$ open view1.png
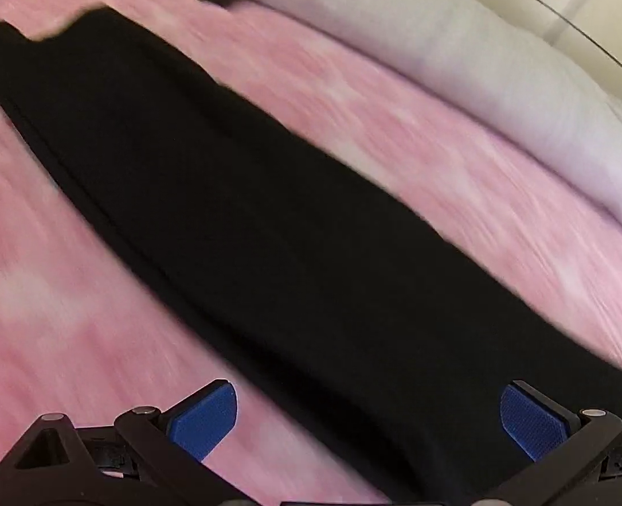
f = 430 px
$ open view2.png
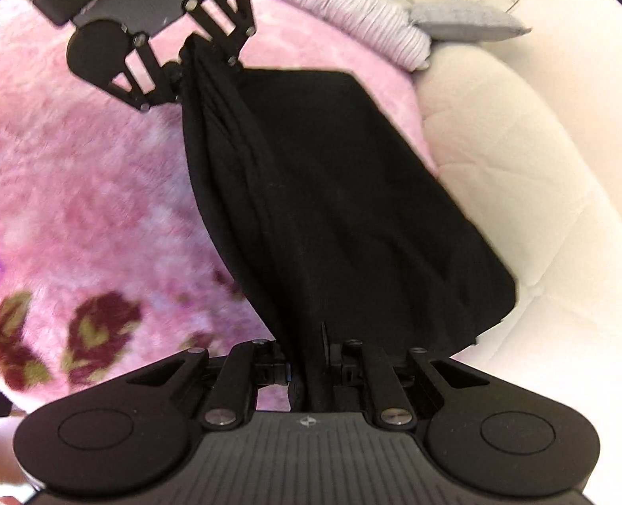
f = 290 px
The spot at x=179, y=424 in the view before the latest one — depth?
The depth is 95 mm.

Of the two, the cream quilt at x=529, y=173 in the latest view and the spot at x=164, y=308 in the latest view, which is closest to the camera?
The closer one is the spot at x=164, y=308 in the latest view.

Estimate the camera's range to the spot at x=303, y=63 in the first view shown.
That's 517 mm.

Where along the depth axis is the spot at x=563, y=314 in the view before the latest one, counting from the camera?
361 mm from the camera.

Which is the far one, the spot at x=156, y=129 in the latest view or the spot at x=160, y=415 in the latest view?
It's the spot at x=156, y=129 in the latest view.

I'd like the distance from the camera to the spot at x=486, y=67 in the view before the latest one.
Looks like 591 mm.

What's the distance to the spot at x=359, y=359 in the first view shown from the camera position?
253 mm or so.

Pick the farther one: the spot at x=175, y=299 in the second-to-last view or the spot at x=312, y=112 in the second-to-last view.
The spot at x=312, y=112 in the second-to-last view, it's more distant.

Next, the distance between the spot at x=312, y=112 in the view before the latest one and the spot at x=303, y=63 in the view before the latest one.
126 mm or so.

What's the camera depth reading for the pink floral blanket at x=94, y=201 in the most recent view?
155 mm, roughly.

